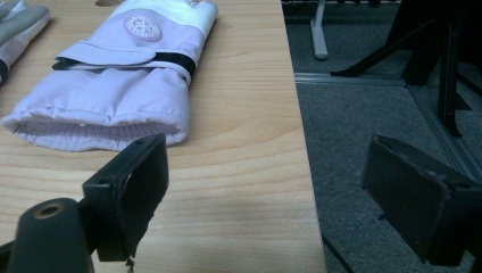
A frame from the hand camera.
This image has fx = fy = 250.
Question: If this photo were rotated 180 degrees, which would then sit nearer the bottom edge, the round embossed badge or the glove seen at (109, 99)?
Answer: the round embossed badge

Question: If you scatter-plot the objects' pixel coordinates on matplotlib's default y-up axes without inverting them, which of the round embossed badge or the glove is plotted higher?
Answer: the glove

